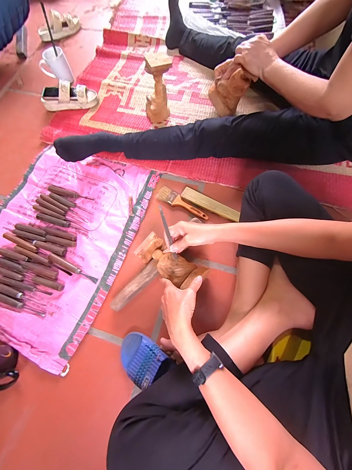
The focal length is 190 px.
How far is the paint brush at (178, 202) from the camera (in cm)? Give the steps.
Edges: (158, 191), (208, 216)
Real size parallel to the image plane: about 17.8 cm
Size in pixels = sqrt((208 - 158)^2 + (216 - 191)^2) = 56 px
Depth = focal length * real size / size in pixels = 190 * 17.8 / 56 = 60.4 cm
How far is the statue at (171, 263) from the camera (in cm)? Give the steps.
Edges: (144, 239), (204, 278)
Real size parallel to the image plane: about 18.1 cm
Size in pixels = sqrt((204 - 144)^2 + (278 - 239)^2) = 72 px
Depth = focal length * real size / size in pixels = 190 * 18.1 / 72 = 47.8 cm
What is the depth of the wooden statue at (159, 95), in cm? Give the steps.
Edges: (158, 52), (158, 125)
Real size parallel to the image plane: about 26.0 cm
Size in pixels = 125 - 52 = 73 px
Depth = focal length * real size / size in pixels = 190 * 26.0 / 73 = 67.7 cm
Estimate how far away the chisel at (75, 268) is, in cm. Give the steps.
Edges: (47, 255), (96, 283)
Real size parallel to the image plane: about 16.3 cm
Size in pixels = sqrt((96 - 47)^2 + (283 - 255)^2) = 56 px
Depth = focal length * real size / size in pixels = 190 * 16.3 / 56 = 55.3 cm
